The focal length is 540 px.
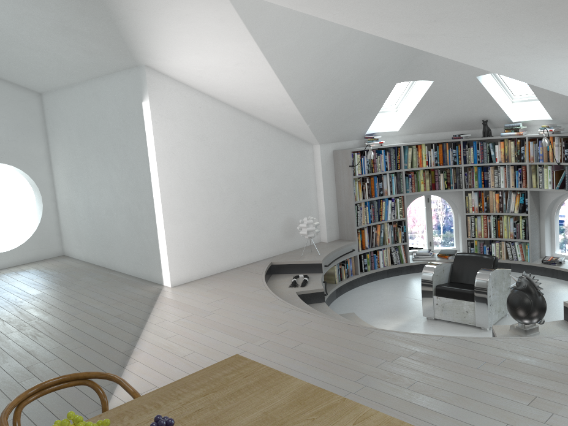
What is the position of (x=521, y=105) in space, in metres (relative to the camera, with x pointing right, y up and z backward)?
(3.49, 1.58, -7.87)

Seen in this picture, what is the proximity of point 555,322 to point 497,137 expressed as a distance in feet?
12.4

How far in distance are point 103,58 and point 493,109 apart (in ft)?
17.7

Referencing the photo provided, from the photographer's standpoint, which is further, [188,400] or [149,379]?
[149,379]

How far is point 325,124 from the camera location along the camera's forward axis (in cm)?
735

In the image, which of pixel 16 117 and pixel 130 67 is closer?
pixel 130 67

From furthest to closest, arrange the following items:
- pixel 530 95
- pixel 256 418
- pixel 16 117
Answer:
pixel 16 117, pixel 530 95, pixel 256 418

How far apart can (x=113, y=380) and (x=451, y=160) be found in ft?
22.6

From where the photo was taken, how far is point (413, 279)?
8279 millimetres

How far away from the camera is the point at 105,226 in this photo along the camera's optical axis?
7.65 m

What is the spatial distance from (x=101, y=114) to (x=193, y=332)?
11.7 ft

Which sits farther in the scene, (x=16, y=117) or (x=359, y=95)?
(x=16, y=117)

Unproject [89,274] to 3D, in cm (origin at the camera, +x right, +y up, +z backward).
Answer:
(-267, -84, -756)

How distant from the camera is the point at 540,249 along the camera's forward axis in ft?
26.8

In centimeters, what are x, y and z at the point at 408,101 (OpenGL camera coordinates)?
(187, 167, -803)

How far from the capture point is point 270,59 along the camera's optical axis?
17.2ft

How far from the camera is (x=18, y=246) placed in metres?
8.54

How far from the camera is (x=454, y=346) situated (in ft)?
13.8

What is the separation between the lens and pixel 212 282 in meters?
6.61

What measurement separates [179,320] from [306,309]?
53.2 inches

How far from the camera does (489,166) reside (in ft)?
26.9

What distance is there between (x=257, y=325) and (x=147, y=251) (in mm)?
2375

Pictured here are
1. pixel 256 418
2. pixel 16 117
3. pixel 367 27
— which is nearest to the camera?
pixel 256 418
